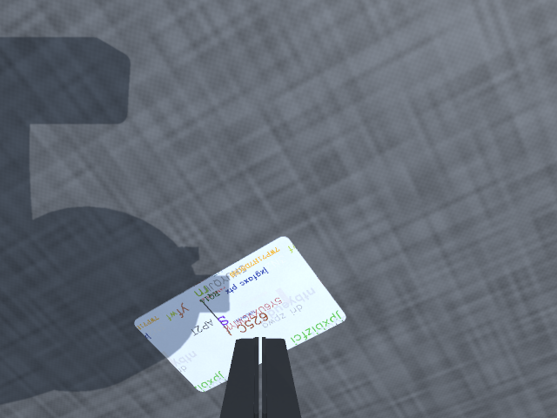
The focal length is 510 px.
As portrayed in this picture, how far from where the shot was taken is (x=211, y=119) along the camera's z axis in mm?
195

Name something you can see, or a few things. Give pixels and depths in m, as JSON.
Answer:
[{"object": "card", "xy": [241, 310], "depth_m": 0.234}]

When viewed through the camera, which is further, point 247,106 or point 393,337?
point 393,337

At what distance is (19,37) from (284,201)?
0.12 meters

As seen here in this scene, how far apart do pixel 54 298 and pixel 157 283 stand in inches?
1.92

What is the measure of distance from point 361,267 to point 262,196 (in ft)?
0.18

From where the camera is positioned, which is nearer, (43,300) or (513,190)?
(513,190)

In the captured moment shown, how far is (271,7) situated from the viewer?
0.581ft

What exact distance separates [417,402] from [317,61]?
18.0cm

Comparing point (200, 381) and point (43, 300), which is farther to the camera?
point (200, 381)

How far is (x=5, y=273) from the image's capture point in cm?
22.7

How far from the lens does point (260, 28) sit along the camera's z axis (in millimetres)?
180

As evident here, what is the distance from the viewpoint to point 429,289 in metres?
0.23

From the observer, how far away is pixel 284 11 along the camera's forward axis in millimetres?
178

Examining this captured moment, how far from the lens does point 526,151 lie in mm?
200

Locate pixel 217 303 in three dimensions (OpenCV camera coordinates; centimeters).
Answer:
(-2.8, 4.3, 23.2)

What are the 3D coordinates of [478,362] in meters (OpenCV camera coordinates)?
(0.098, 0.075, 0.248)

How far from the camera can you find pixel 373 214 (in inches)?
8.37
